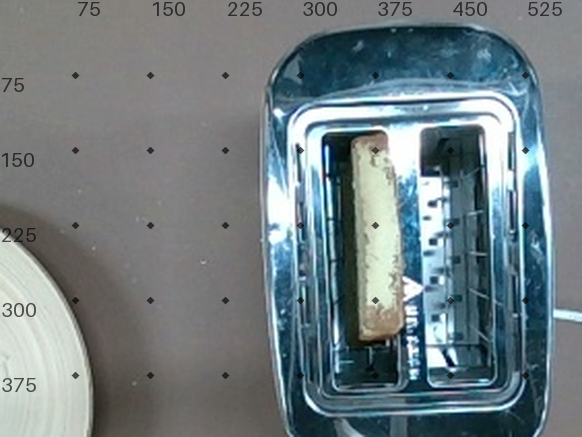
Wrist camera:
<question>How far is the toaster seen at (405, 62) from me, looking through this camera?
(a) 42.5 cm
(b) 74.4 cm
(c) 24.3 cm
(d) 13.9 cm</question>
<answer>a</answer>
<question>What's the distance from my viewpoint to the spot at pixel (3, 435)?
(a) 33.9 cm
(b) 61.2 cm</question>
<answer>b</answer>
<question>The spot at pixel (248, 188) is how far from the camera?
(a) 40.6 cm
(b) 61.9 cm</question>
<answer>b</answer>
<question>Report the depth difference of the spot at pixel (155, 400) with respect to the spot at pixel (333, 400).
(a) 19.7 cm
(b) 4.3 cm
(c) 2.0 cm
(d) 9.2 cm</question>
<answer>a</answer>
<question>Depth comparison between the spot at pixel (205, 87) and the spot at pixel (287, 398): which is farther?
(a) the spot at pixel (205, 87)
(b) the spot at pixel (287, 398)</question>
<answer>a</answer>
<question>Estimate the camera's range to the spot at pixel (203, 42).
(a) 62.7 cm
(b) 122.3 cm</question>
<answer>a</answer>
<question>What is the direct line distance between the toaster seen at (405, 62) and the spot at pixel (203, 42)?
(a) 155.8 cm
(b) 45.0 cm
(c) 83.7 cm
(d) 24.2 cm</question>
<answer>d</answer>
